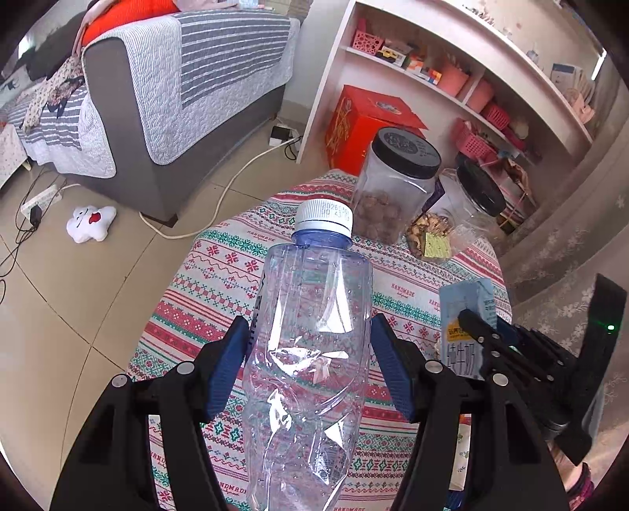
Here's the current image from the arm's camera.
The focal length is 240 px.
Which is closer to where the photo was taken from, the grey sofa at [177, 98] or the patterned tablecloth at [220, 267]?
Should be the patterned tablecloth.
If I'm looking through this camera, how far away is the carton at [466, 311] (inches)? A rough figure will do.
Roughly 7 in from the viewpoint.
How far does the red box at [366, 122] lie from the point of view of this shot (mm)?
640 mm.
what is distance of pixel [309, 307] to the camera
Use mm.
Roughly 107 mm.
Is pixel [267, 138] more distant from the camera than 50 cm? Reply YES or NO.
YES.
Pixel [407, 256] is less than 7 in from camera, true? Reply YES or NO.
NO.
